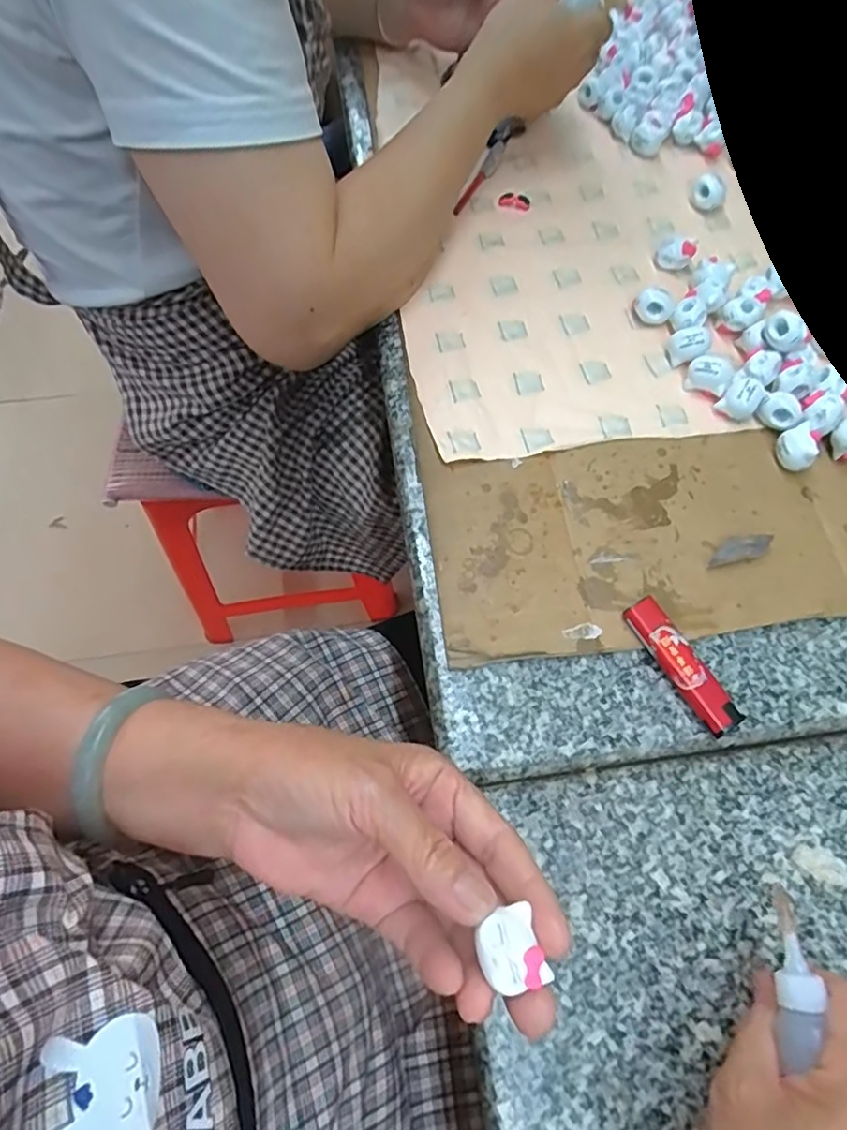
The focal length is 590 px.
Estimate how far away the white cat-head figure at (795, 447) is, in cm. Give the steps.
Endpoints: (802, 422), (802, 472)
Physical size ≈ 2.9 cm
Apparent size = 472 - 422 = 50 px
Depth = focal length * physical size / apparent size = 590 * 2.9 / 50 = 34.2 cm
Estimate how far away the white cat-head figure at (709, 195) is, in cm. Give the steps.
Endpoints: (708, 172), (708, 214)
Physical size ≈ 3.2 cm
Apparent size = 214 - 172 = 42 px
Depth = focal length * physical size / apparent size = 590 * 3.2 / 42 = 45.0 cm
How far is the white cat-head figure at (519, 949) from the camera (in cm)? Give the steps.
Endpoints: (496, 909), (524, 993)
Physical size ≈ 3.0 cm
Apparent size = sqrt((524 - 496)^2 + (993 - 909)^2) = 89 px
Depth = focal length * physical size / apparent size = 590 * 3.0 / 89 = 19.9 cm
